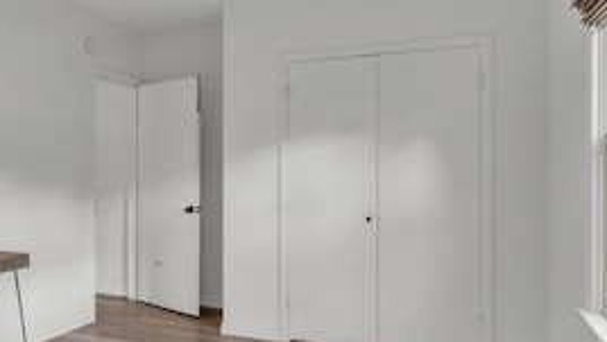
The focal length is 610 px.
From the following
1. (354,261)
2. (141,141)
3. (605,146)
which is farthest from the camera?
(141,141)

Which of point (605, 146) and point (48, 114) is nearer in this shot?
point (605, 146)

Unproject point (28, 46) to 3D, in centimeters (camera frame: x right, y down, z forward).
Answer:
(-188, -87, 388)

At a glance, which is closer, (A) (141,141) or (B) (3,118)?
(B) (3,118)

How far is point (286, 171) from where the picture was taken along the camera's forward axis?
4.43 m

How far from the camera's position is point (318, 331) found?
172 inches

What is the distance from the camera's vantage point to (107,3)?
176 inches

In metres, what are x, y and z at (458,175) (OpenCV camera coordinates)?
(0.90, 0.04, 4.18)

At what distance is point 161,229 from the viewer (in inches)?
206

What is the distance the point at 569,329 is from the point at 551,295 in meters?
0.58

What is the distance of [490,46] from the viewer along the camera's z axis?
13.6 feet

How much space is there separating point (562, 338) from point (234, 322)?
2.08m

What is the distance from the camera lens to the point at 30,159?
3897mm

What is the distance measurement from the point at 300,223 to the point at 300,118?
28.8 inches

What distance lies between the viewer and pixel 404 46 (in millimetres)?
4251

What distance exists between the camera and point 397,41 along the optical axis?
4263 mm

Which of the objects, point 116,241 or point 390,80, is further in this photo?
point 116,241

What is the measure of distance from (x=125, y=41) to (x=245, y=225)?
204 cm

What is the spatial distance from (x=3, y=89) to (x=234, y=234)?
196cm

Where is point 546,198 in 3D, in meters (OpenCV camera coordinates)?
(1.31, 0.17, 3.96)

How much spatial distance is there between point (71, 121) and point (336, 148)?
1.95 m

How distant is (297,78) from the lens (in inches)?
174

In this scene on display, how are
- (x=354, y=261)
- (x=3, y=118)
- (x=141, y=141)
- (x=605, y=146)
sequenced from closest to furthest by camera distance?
(x=605, y=146) < (x=3, y=118) < (x=354, y=261) < (x=141, y=141)
